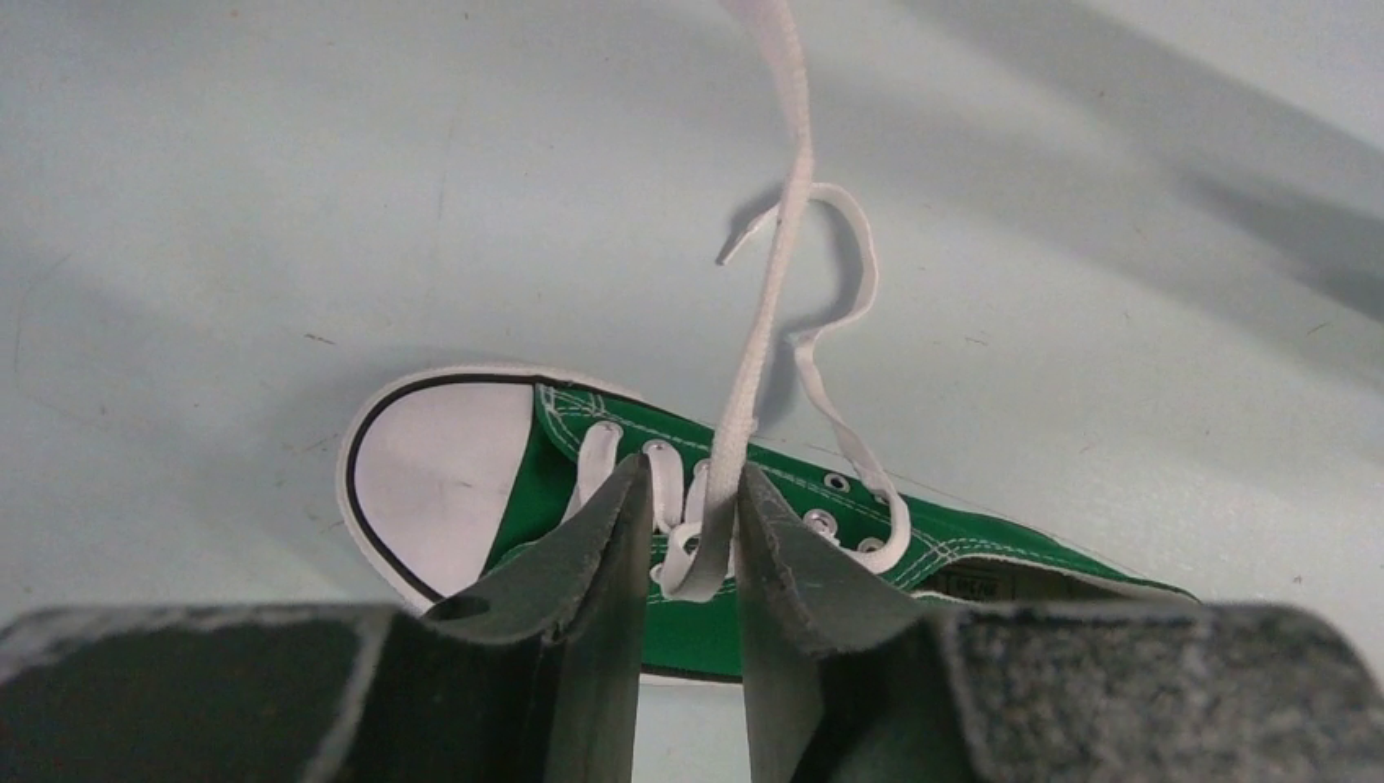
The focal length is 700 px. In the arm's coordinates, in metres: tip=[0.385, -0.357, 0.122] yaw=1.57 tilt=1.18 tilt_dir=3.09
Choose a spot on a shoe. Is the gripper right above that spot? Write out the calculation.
Shoe: pixel (482, 447)
Where the gripper would land: (664, 508)
Error right in the picture: about -0.054 m
Error up in the picture: about 0.019 m
Picture right, in the arm's axes = (cos(yaw), sin(yaw)) = (cos(1.57), sin(1.57)) = (0.001, 1.000)
Picture up, in the arm's axes = (-sin(yaw), cos(yaw)) = (-1.000, 0.001)
Move = error right * picture right + error up * picture up = -0.054 * (0.001, 1.000) + 0.019 * (-1.000, 0.001) = (-0.019, -0.054) m
Target = tip + move = (0.385, -0.357) + (-0.019, -0.054) = (0.366, -0.411) m
Distance to move = sqrt((-0.019)^2 + (-0.054)^2) = 0.057 m
Lined up (within 0.02 m)? 0.057 >= 0.02, so no
